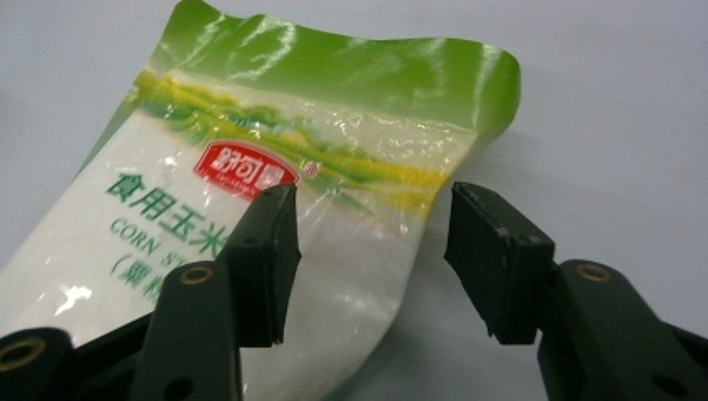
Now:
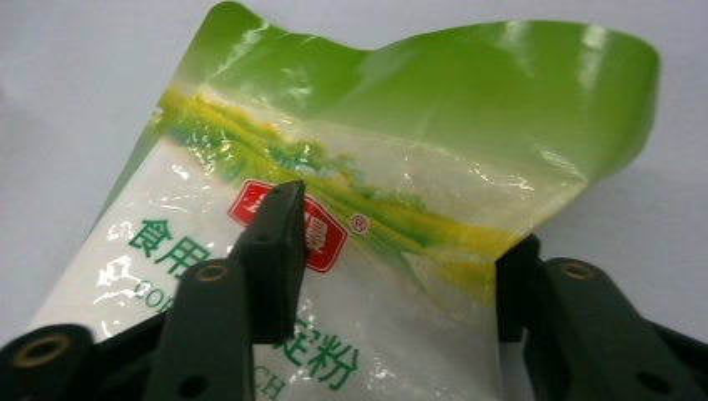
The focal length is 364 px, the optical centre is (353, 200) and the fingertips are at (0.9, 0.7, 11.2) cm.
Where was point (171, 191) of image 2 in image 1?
[144, 153]
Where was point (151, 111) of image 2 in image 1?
[127, 88]
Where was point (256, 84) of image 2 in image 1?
[217, 65]
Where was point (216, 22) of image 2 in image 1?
[181, 18]
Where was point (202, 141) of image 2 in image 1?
[171, 113]
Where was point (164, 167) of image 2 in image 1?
[139, 135]
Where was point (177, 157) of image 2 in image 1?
[150, 127]
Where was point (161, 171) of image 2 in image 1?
[136, 137]
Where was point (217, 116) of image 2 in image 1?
[185, 93]
